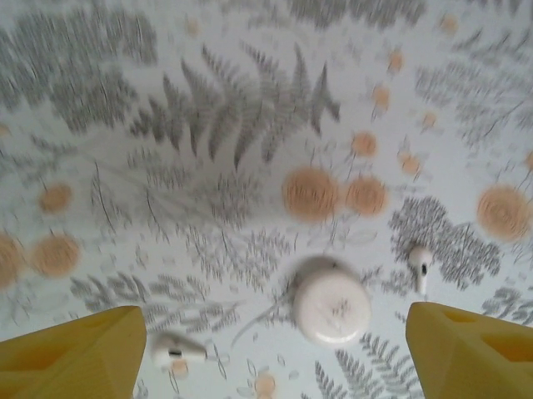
If you were aiming the camera, would you swing it right or left to put the white earbud seen at (x=176, y=352) dead centre? Format: JSON -> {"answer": "left"}
Gust hitting the white earbud seen at (x=176, y=352) on its centre-facing side: would it move left or right in the photo? Format: JSON -> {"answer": "left"}
